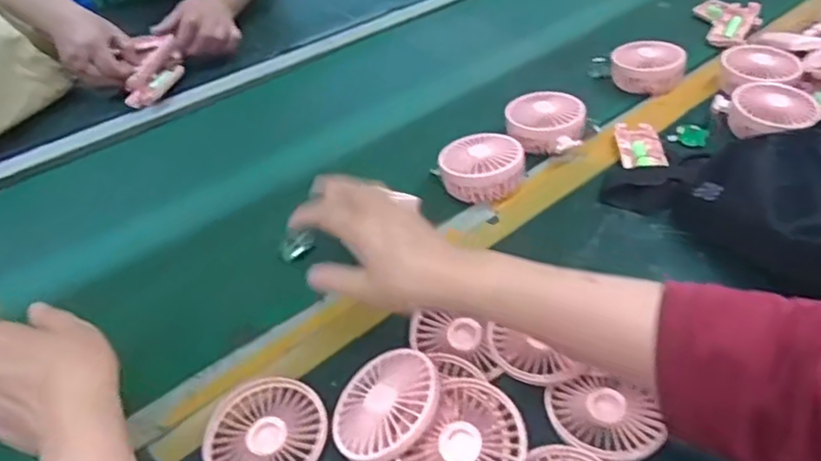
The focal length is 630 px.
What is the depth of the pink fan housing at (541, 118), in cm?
72.4
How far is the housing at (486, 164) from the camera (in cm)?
67.1
